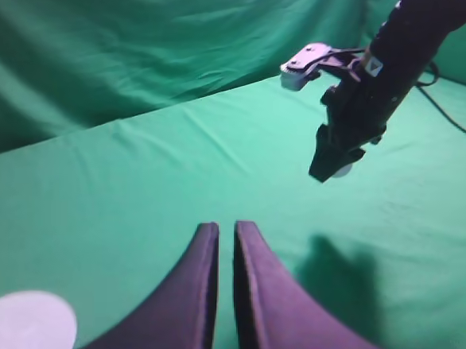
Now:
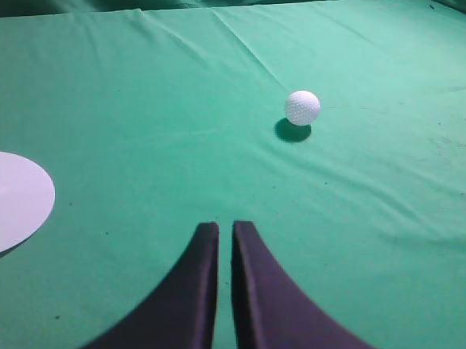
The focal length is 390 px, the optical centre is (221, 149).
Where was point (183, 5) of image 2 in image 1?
[156, 106]
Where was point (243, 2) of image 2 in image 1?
[207, 92]
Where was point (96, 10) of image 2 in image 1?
[81, 128]
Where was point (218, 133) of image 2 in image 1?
hidden
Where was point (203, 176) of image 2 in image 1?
hidden
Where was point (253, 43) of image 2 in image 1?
[220, 135]
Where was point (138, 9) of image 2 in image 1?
[118, 120]
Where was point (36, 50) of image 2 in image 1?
[35, 182]
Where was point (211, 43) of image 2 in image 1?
[184, 142]
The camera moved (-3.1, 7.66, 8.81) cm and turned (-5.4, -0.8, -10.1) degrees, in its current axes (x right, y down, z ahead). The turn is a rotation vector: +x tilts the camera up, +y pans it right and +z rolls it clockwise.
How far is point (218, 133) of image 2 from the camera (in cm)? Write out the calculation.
In image 1: hidden, so can't triangulate
Depth by eye: about 43.1 cm
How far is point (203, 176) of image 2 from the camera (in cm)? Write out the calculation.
In image 1: hidden, so can't triangulate
Depth by eye: about 37.6 cm
